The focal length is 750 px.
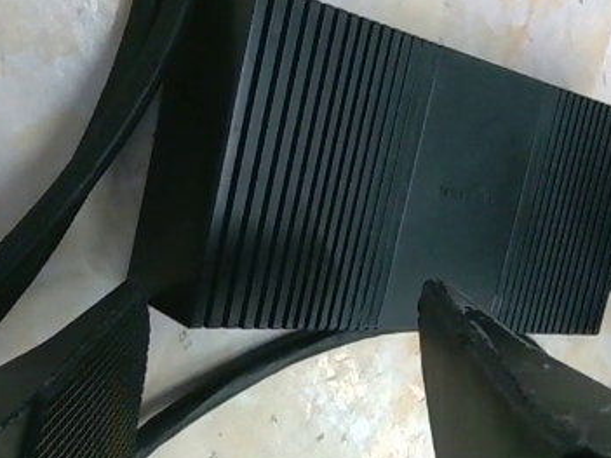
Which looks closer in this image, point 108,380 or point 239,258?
point 108,380

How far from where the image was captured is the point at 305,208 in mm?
153

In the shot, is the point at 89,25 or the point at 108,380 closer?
the point at 108,380

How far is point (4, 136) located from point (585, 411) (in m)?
0.110

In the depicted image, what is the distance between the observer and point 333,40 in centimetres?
14.7

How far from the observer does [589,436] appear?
0.251 feet

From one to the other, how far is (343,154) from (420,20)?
0.193 ft

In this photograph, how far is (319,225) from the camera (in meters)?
0.155

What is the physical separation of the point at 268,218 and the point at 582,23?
0.461ft

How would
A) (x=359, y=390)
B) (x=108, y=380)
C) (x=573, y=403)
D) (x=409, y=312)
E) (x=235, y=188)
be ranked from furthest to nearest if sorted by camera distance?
(x=359, y=390) > (x=409, y=312) > (x=235, y=188) > (x=108, y=380) > (x=573, y=403)

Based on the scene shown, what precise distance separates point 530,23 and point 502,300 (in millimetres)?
83

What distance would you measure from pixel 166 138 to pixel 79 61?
0.023m

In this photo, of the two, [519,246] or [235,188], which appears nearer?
[235,188]

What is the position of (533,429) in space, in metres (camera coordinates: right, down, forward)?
(0.025, 0.022, 0.084)

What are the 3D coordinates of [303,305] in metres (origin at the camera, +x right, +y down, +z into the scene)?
(-0.001, 0.016, 0.157)

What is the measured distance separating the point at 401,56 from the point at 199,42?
0.042 metres

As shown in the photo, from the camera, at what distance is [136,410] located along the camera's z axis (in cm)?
13.4

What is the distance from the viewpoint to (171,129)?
0.152 metres

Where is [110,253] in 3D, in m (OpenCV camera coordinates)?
(-0.041, 0.005, 0.157)

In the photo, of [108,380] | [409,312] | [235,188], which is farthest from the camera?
[409,312]

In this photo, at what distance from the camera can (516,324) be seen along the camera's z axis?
0.203 metres

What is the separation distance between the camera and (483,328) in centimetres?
11.8

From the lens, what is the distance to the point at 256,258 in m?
0.148
